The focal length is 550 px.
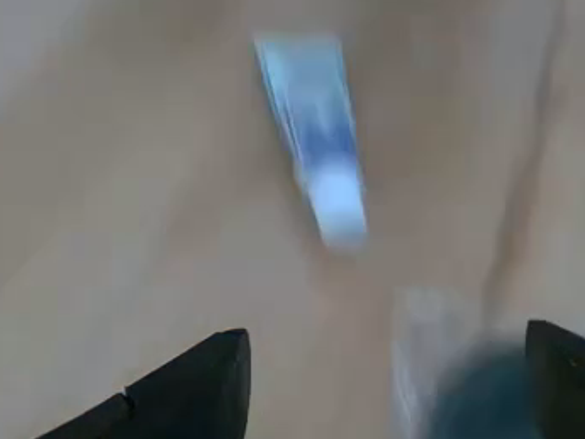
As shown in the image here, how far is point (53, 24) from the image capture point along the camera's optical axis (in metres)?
0.223

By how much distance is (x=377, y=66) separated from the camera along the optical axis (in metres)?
0.237

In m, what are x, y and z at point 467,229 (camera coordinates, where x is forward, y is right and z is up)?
(0.202, 0.066, -0.004)

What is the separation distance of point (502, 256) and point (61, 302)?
15.1 cm

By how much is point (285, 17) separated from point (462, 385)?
0.168m

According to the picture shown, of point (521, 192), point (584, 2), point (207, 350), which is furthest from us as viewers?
point (584, 2)

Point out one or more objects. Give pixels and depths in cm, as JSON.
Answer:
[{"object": "tube", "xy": [316, 141], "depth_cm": 21.3}]

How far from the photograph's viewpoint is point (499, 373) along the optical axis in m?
0.176

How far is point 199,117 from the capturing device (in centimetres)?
21.1

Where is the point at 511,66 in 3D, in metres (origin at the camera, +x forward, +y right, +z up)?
(0.248, 0.101, 0.070)

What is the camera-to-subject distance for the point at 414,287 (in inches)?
7.41

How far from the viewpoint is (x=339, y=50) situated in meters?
0.238

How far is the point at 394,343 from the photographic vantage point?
0.177m

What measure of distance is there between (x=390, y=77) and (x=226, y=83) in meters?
0.070

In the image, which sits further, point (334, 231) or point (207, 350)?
point (334, 231)

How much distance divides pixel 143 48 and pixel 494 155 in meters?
0.147

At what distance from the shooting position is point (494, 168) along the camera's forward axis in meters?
0.218

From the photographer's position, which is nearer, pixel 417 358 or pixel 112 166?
pixel 417 358
